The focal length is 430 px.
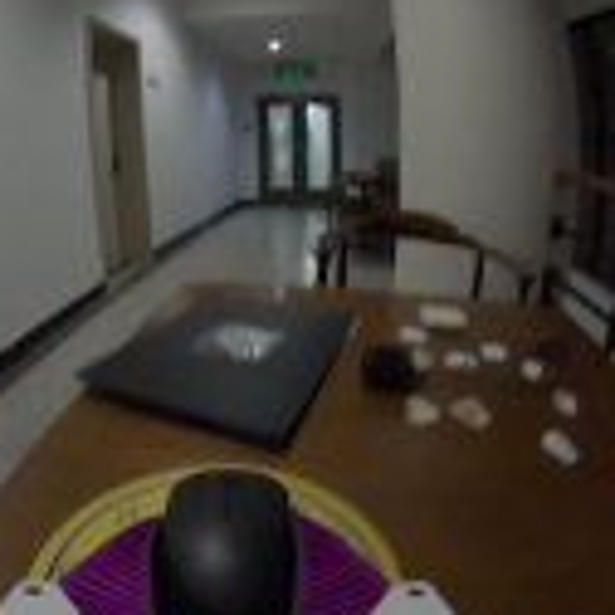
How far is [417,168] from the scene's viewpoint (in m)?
1.687

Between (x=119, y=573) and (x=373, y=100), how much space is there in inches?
280.75

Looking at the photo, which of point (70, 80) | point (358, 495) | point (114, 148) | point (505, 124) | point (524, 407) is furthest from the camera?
point (114, 148)

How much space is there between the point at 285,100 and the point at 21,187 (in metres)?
5.425

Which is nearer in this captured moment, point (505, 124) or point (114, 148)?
point (505, 124)

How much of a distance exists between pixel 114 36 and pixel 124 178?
4.249ft

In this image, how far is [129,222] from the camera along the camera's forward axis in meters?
3.483

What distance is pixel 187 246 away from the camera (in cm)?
436.3

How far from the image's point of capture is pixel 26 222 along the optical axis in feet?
6.224

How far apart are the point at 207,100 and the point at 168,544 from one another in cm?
572.5

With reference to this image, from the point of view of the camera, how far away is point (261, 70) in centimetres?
619.0

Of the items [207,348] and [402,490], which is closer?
[402,490]

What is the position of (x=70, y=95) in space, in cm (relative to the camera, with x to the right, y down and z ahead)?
(-137.2, -139.5, 212.5)

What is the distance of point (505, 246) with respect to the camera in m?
1.476

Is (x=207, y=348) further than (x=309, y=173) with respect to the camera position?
No

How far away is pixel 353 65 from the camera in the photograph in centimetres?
605.8

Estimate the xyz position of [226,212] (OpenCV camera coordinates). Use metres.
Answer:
(-1.186, -1.485, 6.398)

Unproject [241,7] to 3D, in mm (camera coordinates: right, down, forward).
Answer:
(-500, -3293, 3724)

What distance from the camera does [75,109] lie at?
221.6cm

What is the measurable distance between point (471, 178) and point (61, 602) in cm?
166.5

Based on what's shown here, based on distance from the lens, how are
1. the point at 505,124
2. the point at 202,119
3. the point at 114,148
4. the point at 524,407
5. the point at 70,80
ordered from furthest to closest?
the point at 202,119 > the point at 114,148 > the point at 70,80 > the point at 505,124 > the point at 524,407

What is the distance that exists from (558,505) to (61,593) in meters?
0.342

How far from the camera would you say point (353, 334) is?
555 mm
